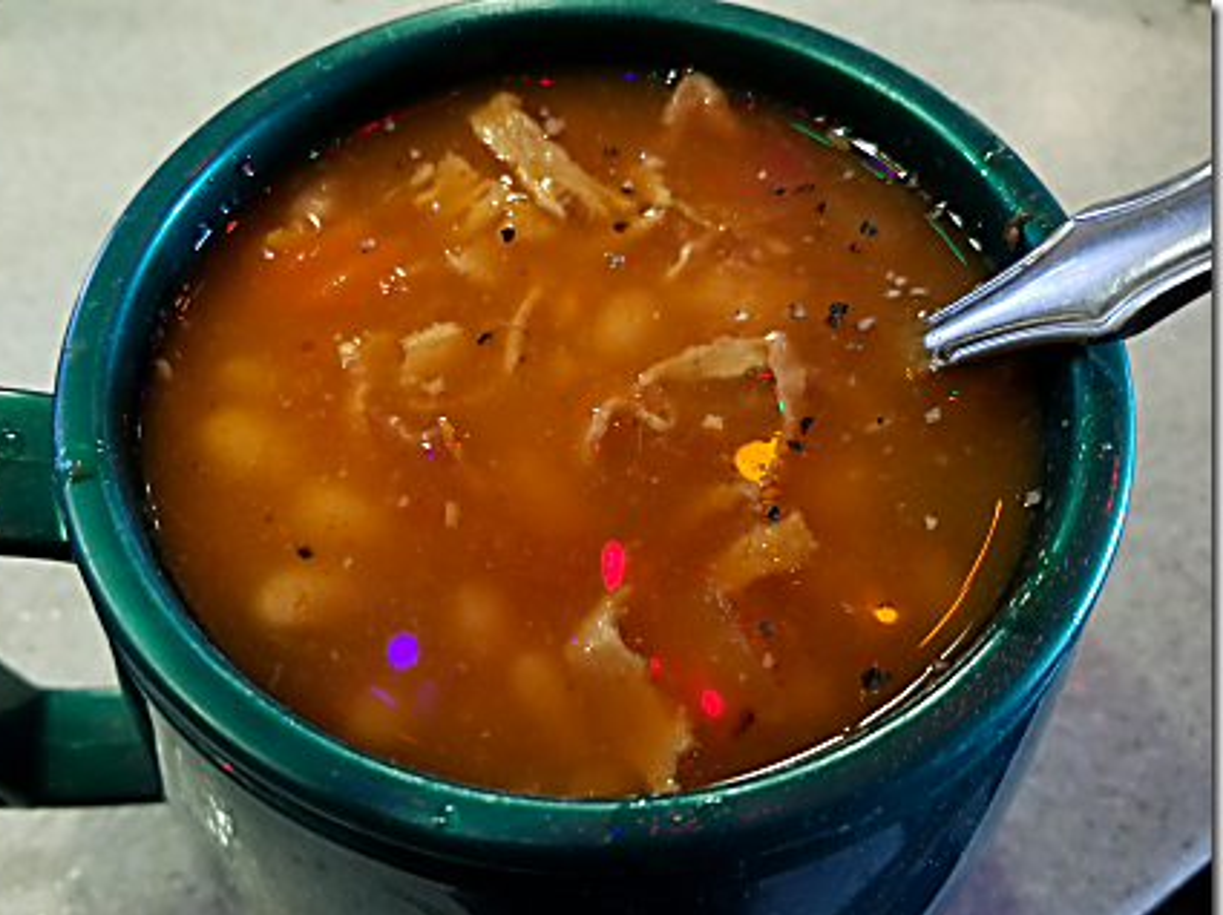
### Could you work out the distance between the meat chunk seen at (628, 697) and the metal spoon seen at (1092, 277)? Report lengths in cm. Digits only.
6.3

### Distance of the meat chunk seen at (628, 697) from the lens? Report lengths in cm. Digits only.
21.6

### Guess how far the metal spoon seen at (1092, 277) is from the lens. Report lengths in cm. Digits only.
22.4

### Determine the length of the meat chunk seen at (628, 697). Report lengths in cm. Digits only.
1.9

